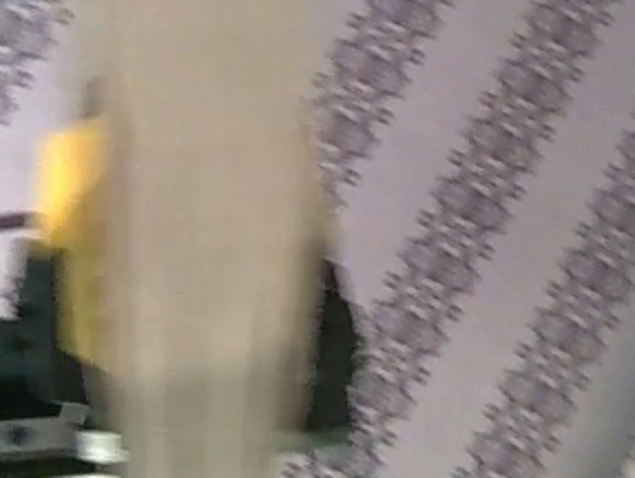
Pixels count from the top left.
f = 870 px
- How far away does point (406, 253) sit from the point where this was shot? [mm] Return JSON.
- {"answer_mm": 749}
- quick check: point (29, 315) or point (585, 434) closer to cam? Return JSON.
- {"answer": "point (29, 315)"}
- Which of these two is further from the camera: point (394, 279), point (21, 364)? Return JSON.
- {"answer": "point (394, 279)"}
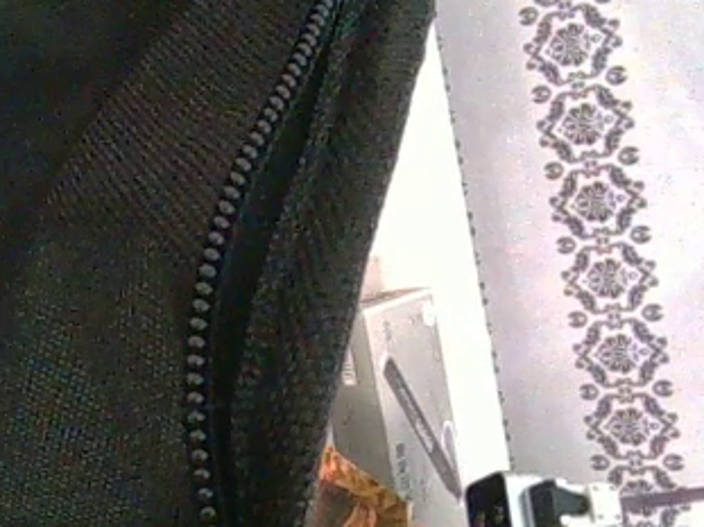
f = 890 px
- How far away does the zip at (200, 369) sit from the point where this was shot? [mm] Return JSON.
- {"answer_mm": 85}
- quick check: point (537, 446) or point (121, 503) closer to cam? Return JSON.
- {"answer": "point (121, 503)"}
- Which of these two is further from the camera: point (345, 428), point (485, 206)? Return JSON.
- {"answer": "point (485, 206)"}
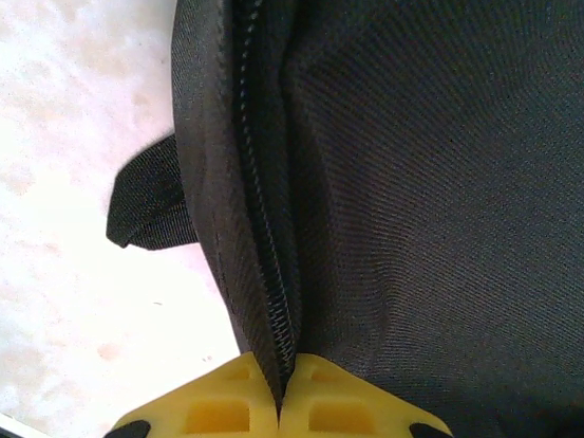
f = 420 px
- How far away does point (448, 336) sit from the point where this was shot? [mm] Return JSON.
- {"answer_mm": 193}
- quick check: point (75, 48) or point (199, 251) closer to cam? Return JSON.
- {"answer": "point (75, 48)"}
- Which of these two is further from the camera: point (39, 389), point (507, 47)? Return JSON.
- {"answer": "point (39, 389)"}
